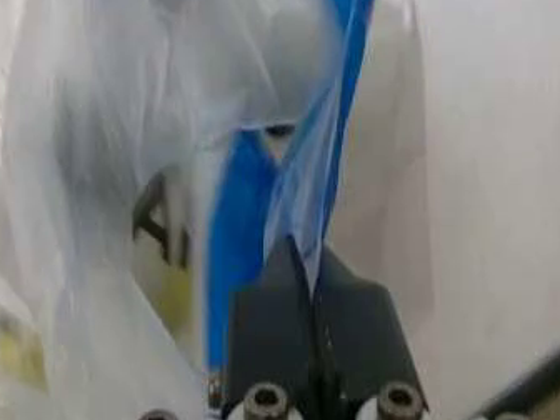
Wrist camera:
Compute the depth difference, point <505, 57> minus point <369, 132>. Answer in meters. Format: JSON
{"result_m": 0.100}
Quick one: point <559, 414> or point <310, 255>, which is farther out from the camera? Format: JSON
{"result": "point <559, 414>"}
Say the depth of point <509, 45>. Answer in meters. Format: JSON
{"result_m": 0.476}
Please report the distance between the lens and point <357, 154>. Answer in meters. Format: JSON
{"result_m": 0.378}
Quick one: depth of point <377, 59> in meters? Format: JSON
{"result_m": 0.357}
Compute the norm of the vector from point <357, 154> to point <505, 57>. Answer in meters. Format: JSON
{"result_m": 0.183}
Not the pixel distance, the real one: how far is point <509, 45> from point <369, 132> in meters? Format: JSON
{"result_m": 0.177}
